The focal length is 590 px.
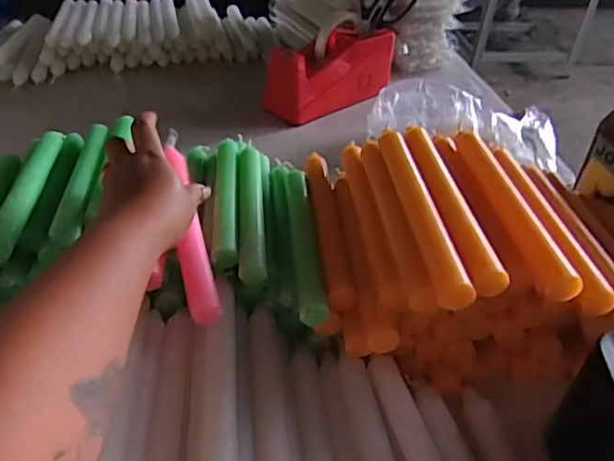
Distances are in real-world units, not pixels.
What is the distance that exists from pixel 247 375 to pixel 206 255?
0.334 feet

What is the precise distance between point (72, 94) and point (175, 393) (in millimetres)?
638

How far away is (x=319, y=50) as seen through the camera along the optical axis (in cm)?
84.9

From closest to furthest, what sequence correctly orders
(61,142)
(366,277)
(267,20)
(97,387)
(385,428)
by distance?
(97,387) < (385,428) < (366,277) < (61,142) < (267,20)

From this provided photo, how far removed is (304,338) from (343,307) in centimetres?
5.7

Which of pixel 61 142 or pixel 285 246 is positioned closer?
pixel 285 246

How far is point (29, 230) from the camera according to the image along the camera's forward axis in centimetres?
49.6

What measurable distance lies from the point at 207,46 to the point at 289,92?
0.267 metres

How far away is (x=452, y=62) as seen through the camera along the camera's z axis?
104.8cm

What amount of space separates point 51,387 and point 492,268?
0.910ft

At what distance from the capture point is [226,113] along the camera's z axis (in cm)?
90.2

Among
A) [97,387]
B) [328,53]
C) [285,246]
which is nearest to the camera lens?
[97,387]

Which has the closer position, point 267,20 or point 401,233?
point 401,233

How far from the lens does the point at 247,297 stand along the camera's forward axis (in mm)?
498

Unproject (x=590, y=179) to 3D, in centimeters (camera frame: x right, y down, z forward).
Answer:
(30.1, -5.4, 64.2)

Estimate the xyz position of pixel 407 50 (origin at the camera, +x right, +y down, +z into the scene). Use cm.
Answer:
(16.7, -30.0, 98.8)

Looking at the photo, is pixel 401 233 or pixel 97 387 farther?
pixel 401 233

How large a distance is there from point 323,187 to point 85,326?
1.041 feet

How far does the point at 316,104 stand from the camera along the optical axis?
0.844m

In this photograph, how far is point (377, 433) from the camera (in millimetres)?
406

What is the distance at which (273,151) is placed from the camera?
30.97 inches

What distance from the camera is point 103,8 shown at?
1043 millimetres

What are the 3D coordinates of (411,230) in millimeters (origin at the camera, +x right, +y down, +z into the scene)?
(77, 0, 438)
